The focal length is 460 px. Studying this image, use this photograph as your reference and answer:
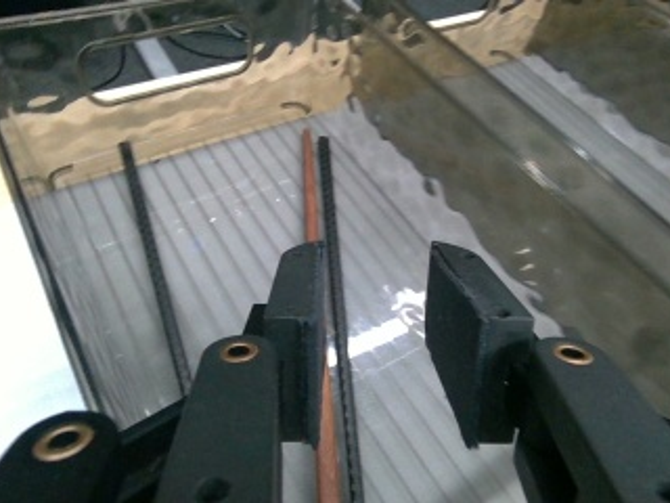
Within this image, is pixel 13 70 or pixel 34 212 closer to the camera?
pixel 34 212

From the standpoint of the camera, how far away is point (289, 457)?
0.546 ft

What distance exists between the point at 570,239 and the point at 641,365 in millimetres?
49

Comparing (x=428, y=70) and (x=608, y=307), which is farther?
(x=428, y=70)

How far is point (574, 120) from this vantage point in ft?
1.024

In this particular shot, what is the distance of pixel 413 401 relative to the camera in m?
0.184

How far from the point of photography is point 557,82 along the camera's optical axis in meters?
0.333

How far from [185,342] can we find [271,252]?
0.057m

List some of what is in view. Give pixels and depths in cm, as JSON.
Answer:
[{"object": "chopstick", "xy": [313, 193], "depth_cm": 23.9}]

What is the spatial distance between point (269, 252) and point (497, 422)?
0.154 metres

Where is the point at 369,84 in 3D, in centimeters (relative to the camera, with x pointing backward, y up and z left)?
(-22.4, 8.2, -1.7)

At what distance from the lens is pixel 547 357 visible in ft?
0.225

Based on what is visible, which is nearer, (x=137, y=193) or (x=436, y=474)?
(x=436, y=474)

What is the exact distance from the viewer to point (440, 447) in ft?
0.574

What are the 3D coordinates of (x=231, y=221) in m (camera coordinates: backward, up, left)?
(-0.225, 0.015, 0.051)

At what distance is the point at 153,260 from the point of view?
0.205m

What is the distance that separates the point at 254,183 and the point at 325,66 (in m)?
0.077

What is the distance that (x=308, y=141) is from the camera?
0.261 meters
